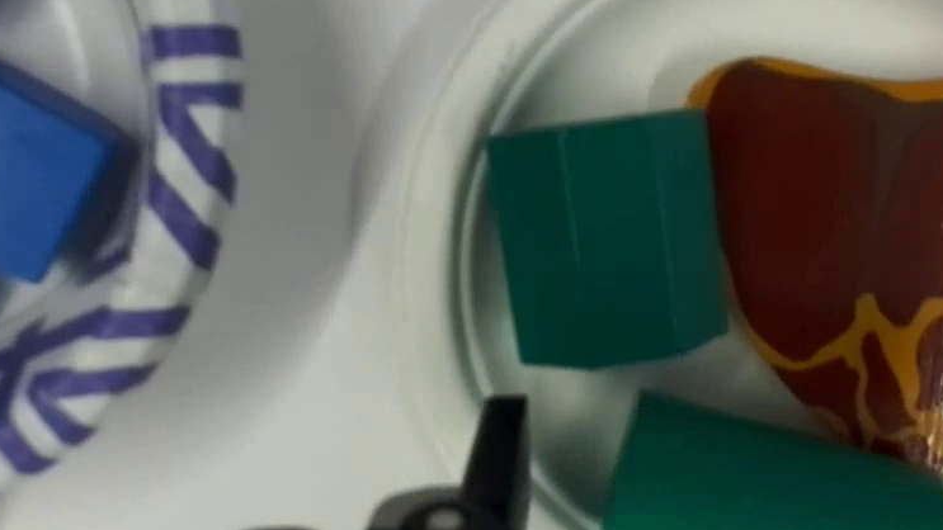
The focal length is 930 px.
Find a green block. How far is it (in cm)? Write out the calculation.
Pixel: (598, 184)
Edges: (592, 123), (626, 363)
Span in the image = sqrt((626 - 592)^2 + (363 - 123)^2) = 242 px
Actual span ≈ 4.0 cm
Distance from the camera = focal length * actual span / span in the image = 930 * 4.0 / 242 = 15.4 cm
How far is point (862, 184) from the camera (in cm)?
17.1
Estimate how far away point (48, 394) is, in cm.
14.3
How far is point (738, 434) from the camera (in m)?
0.181
